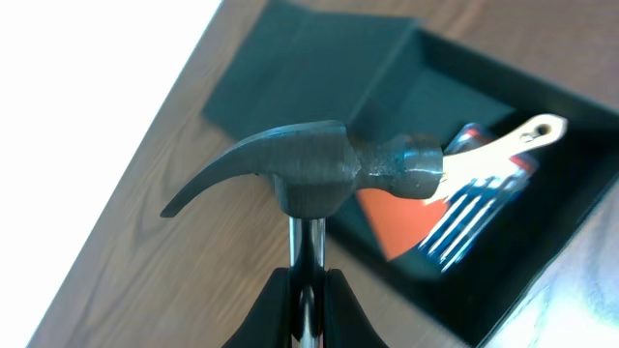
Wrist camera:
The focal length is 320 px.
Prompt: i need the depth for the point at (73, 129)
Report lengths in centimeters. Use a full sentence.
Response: Along the camera's viewing axis, the point at (73, 129) is 41.1cm out.

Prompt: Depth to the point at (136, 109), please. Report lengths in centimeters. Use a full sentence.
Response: From the viewpoint of this photo, the point at (136, 109) is 46.4cm away.

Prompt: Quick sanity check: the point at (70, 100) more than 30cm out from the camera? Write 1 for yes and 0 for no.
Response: 1

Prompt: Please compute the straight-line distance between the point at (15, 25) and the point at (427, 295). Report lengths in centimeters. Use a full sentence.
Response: The distance from the point at (15, 25) to the point at (427, 295) is 49.5cm.

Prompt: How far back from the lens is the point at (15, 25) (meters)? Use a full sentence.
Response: From where the picture was taken, the point at (15, 25) is about 0.318m away.

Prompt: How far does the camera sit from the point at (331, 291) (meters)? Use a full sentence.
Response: In camera coordinates, the point at (331, 291) has a depth of 0.076m.

